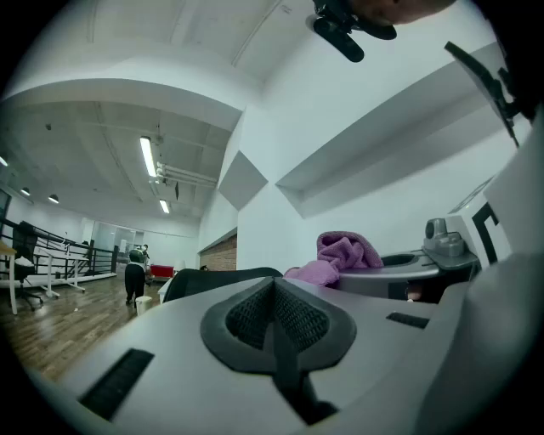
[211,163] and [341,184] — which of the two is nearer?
[341,184]

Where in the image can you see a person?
(133, 273)

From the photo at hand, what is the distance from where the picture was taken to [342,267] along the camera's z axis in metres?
0.123

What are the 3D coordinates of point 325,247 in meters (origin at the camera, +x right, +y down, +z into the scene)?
(0.063, 0.037, 0.138)

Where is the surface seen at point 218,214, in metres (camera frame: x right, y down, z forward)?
(-0.788, -0.017, 1.847)

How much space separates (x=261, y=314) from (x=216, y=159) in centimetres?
295.0

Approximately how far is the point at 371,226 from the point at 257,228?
1.566 feet

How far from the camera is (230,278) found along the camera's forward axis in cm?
39.0

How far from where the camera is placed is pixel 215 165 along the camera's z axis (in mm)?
2629

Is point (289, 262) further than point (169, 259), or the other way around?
point (169, 259)

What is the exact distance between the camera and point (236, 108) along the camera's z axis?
77.4cm

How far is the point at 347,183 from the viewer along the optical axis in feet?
1.522

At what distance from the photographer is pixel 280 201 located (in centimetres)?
58.1

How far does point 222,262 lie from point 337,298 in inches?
79.55

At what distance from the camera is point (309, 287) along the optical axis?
9.1 cm

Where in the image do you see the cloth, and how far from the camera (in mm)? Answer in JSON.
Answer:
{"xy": [340, 256], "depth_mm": 126}

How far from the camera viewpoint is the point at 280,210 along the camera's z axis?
1.847 feet

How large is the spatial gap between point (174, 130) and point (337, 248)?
2902mm

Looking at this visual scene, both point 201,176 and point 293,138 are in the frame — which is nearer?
point 293,138
